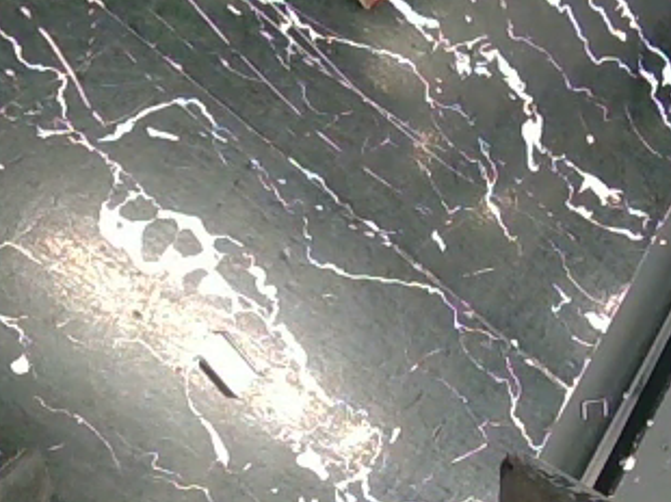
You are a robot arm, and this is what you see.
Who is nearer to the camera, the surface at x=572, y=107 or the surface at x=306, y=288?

That would be the surface at x=306, y=288.

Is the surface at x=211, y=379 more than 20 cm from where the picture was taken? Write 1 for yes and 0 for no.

1

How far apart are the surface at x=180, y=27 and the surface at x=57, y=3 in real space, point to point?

About 4.1 cm.

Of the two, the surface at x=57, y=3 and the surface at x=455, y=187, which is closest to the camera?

Looks like the surface at x=57, y=3.

